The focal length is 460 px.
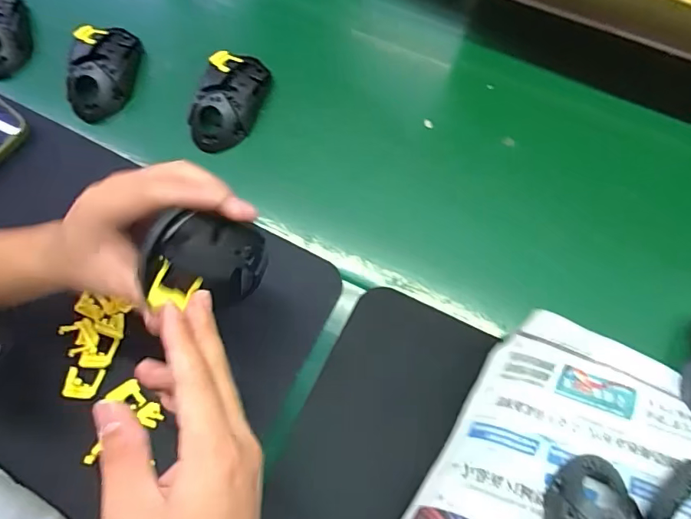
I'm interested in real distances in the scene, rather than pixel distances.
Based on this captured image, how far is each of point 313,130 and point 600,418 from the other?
393 millimetres

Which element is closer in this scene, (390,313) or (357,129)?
(390,313)

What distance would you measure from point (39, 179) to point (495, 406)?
19.48 inches

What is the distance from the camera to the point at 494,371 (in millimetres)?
337

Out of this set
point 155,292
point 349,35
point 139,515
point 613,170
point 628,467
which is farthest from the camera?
point 349,35

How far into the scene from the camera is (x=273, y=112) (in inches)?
20.31

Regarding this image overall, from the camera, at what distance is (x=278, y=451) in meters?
0.398

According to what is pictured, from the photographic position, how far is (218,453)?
8.77 inches

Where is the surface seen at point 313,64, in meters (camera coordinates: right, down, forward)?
(-0.037, -0.224, 0.531)

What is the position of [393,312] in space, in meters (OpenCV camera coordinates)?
(0.043, 0.048, 0.411)

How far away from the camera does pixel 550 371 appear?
37.4 centimetres

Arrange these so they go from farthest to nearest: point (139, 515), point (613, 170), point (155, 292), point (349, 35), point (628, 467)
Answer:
point (349, 35)
point (613, 170)
point (628, 467)
point (155, 292)
point (139, 515)

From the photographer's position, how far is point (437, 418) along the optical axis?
373 millimetres

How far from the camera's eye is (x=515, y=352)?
0.337 m

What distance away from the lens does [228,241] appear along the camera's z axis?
0.283 meters

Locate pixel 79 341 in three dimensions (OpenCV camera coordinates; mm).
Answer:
(-234, 72, 413)

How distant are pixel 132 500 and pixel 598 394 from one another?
34.8cm

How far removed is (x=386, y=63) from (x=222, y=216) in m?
0.329

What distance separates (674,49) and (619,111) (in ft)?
0.342

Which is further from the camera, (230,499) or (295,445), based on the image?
(295,445)

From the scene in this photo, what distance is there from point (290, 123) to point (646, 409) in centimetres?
43.6

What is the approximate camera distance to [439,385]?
382 millimetres

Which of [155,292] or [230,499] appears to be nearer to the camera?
[230,499]
